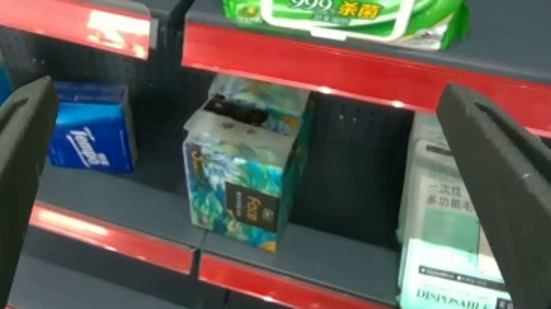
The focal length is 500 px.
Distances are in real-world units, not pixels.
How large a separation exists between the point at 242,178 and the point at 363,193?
0.860ft

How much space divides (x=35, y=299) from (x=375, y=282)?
85.7 cm

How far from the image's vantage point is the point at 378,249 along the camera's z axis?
0.793m

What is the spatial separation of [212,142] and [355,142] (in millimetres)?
353

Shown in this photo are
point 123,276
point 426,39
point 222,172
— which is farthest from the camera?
point 123,276

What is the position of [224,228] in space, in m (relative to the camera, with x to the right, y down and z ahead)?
(-0.082, 0.115, 0.779)

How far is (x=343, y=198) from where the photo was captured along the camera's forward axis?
33.38 inches

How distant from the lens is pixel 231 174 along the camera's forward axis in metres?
0.674

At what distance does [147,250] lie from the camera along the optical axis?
0.800 meters

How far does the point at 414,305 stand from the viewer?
2.322 ft

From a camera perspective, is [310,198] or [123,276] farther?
[123,276]

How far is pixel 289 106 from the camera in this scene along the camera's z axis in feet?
2.311

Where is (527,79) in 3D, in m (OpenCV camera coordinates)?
(0.199, -0.061, 0.418)

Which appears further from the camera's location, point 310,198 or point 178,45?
point 310,198

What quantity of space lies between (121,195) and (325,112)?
389mm

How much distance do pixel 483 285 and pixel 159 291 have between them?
29.71 inches

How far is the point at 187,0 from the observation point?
0.479 metres

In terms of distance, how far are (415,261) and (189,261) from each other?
336 millimetres

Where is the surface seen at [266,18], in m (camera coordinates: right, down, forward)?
(-0.008, -0.120, 0.432)

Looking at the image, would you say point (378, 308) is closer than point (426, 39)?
No

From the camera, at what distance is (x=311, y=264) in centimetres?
77.3

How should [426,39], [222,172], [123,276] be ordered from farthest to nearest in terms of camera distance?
[123,276], [222,172], [426,39]

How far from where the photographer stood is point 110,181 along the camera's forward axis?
860 mm
